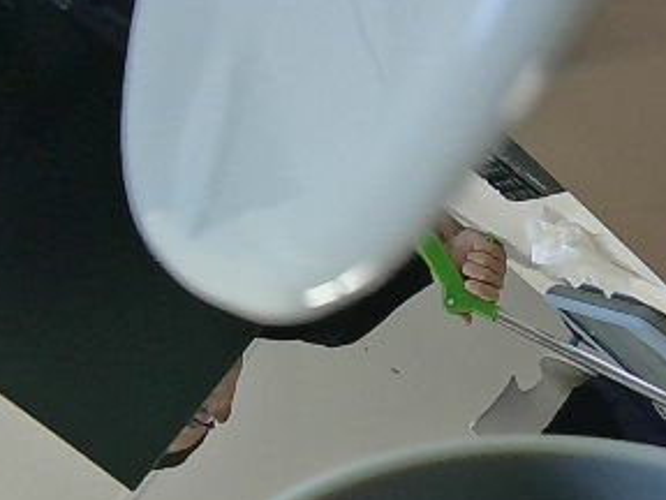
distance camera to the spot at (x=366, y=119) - 87 mm
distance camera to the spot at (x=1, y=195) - 731 mm
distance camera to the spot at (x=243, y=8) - 112 mm
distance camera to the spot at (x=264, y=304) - 94 mm
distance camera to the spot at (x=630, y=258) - 1147 mm
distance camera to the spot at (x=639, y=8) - 498 mm
